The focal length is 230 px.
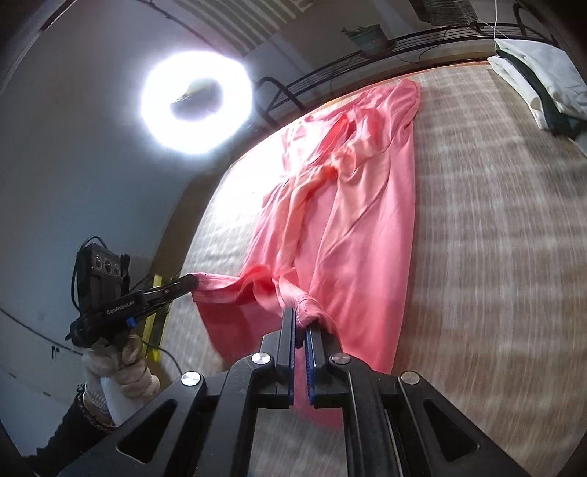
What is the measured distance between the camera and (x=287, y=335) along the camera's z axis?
0.097 m

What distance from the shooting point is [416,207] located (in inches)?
6.88

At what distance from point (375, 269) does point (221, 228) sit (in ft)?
1.112

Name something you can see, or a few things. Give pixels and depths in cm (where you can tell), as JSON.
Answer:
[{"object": "ring light", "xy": [196, 102]}, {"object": "bed", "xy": [477, 214], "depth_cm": 13.3}, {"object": "pink garment", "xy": [359, 227], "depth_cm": 20.5}]

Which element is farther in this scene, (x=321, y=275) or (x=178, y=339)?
(x=178, y=339)

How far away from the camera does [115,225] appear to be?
6.362 feet

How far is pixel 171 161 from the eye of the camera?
86.31 inches

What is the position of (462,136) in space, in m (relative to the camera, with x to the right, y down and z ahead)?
(0.173, -0.121, 0.160)

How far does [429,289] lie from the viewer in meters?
0.141

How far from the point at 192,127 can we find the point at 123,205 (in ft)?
7.263

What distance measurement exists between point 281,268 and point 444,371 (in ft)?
0.631

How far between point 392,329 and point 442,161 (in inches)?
6.39

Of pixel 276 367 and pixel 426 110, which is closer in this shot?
pixel 276 367

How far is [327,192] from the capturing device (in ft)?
0.858

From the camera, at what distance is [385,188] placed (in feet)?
0.663

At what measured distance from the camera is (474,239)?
12.9 centimetres

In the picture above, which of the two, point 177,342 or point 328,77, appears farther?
point 328,77

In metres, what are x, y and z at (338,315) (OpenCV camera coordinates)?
(0.036, 0.050, 0.178)
